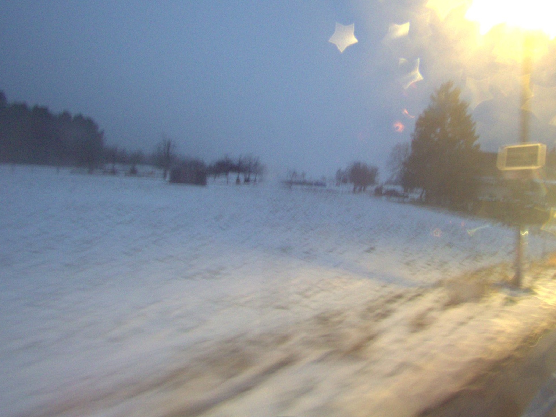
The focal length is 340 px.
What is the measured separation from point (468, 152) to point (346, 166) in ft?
92.4

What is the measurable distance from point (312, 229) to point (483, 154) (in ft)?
153

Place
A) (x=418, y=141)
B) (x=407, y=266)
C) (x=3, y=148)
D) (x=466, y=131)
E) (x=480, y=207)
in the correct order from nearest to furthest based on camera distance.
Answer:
1. (x=407, y=266)
2. (x=480, y=207)
3. (x=466, y=131)
4. (x=418, y=141)
5. (x=3, y=148)

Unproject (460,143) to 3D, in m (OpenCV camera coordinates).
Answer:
(26.02, -8.88, 48.16)

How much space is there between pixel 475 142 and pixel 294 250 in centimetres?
5029

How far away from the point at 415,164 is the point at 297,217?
37.9m

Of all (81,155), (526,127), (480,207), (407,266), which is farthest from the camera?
(81,155)

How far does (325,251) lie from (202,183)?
2043 inches

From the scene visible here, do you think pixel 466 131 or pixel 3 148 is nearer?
pixel 466 131

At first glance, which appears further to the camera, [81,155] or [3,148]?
[81,155]

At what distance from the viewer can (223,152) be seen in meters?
75.1

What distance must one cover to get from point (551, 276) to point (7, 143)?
235 feet

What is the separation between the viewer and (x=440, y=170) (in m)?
48.2

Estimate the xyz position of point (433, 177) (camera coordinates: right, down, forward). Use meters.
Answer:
(21.32, -4.09, 46.68)

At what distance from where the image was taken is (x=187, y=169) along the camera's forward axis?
5756 cm

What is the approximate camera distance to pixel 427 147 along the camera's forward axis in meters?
50.1

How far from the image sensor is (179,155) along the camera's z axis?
7599cm

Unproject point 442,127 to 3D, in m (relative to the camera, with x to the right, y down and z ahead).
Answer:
(24.51, -11.62, 50.66)

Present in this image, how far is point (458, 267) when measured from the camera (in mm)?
10215

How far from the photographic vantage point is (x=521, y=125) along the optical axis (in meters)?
6.37

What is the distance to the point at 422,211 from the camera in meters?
32.3

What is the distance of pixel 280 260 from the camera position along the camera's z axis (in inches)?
376

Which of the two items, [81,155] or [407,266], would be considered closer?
[407,266]
